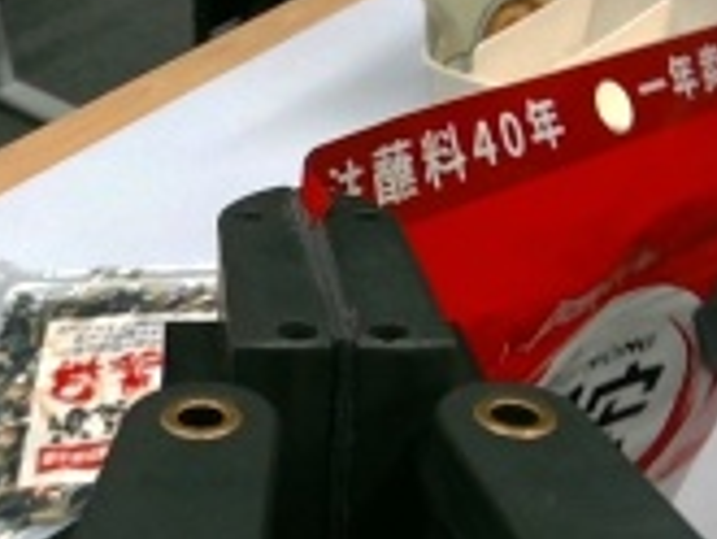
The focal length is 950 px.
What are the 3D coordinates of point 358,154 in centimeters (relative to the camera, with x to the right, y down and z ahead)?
(0.0, -1.3, 11.3)

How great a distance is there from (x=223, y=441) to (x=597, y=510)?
28 millimetres

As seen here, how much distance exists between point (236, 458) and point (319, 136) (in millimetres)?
526

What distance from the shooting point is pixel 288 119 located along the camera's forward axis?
604 millimetres

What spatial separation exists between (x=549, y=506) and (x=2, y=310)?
40.8cm

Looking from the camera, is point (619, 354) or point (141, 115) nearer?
point (619, 354)

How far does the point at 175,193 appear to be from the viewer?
1.761 feet

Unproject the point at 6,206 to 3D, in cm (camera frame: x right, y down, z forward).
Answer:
(-20.3, -3.6, 52.4)

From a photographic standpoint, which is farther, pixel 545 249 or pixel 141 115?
pixel 141 115

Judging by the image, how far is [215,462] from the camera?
0.229 ft

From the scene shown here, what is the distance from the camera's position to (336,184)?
113mm

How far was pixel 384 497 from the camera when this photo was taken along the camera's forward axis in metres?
0.088

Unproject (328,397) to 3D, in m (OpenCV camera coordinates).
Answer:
(-0.003, 0.012, 0.085)

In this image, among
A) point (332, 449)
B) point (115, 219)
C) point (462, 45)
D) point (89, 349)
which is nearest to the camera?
point (332, 449)

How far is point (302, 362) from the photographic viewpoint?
0.274 feet

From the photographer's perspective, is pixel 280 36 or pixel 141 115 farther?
pixel 280 36

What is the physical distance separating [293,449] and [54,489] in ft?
0.957

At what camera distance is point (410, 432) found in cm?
8.6

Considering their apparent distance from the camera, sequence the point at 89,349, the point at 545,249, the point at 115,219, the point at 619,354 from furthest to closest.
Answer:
1. the point at 115,219
2. the point at 89,349
3. the point at 619,354
4. the point at 545,249

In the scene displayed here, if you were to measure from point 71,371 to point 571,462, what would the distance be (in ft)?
1.164

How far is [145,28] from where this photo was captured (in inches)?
90.05

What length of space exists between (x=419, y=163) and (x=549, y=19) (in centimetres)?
49.5

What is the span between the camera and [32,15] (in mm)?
2354
